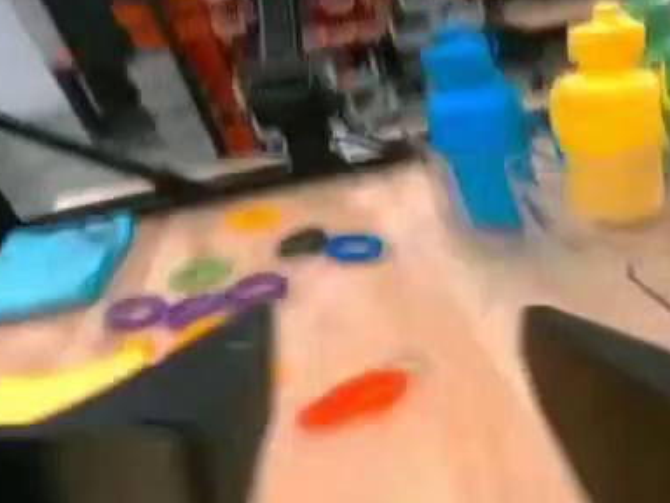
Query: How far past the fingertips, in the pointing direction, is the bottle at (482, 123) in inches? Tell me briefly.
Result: 15 inches forward.
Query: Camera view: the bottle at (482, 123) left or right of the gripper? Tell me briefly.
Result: Right, that's it.
